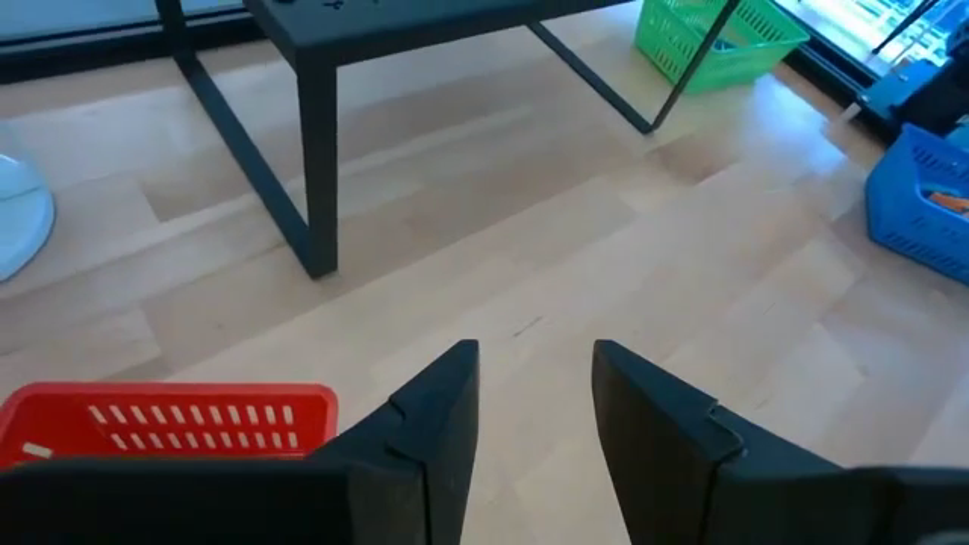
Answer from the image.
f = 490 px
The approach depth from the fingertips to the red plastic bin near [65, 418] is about 5.9cm.
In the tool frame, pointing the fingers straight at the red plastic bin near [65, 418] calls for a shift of 17.2cm left and 5.9cm down.
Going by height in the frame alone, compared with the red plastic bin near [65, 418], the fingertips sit higher.
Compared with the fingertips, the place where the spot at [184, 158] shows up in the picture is higher.
